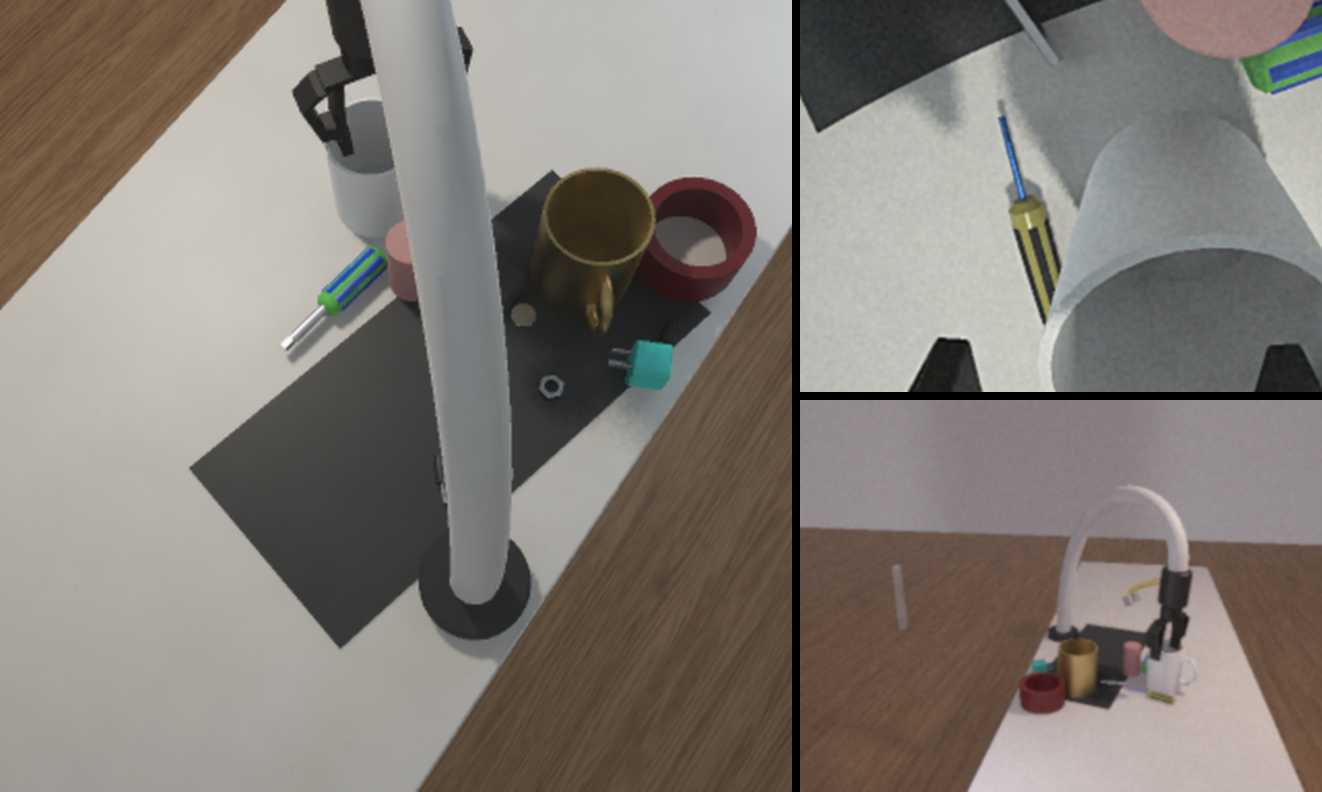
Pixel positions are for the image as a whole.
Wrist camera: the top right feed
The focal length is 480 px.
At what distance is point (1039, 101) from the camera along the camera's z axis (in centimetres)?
19.0

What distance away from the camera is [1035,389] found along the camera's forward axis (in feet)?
0.832

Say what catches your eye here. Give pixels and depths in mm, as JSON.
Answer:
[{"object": "screwdriver", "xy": [1033, 235], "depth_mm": 196}, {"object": "mug", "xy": [1186, 311], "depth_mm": 188}]

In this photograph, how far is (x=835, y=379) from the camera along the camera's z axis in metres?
0.282

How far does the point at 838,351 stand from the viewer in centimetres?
26.9

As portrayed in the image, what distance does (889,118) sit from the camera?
203mm
